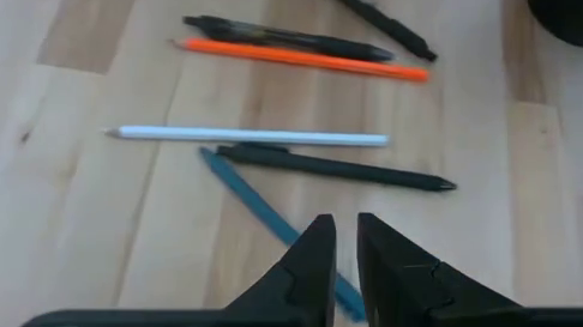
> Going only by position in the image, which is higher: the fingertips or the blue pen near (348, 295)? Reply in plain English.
In the image, the fingertips appear higher than the blue pen near (348, 295).
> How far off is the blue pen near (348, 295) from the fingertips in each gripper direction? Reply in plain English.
0.011m to the right, 0.088m down and 0.077m forward, gripper frame.
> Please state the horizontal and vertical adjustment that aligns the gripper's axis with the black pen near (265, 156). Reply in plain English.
In the gripper's frame, pointing the fingers straight at the black pen near (265, 156) calls for a shift of 0.036m to the left and 0.024m down.
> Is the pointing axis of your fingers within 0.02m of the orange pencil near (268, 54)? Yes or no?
No
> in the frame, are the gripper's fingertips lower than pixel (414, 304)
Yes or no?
No.
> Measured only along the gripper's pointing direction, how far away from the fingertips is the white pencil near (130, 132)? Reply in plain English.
0.125m.
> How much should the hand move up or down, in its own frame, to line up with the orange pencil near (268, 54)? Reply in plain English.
The up/down offset of the orange pencil near (268, 54) from the tool axis, in the end effector's frame, is 0.031m up.
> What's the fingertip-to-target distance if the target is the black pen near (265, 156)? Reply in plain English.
It measures 0.130m.
